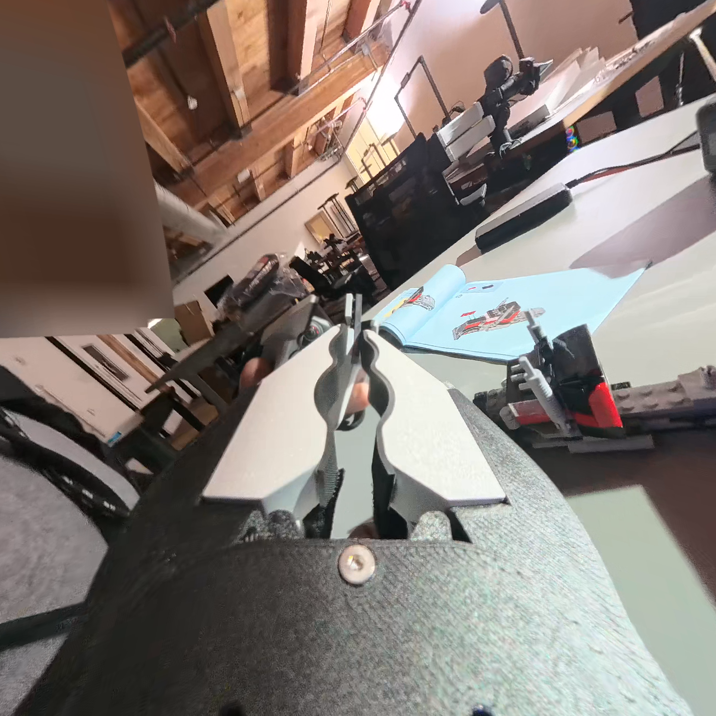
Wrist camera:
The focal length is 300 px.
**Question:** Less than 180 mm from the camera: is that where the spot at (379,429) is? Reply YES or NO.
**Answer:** YES.

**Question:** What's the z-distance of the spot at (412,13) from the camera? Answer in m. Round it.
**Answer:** Approximately 4.15 m.

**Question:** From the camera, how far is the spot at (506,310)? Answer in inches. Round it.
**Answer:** Approximately 12 in.

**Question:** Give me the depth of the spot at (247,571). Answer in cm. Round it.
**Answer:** Approximately 5 cm.

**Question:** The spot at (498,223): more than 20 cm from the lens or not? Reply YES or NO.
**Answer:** YES.

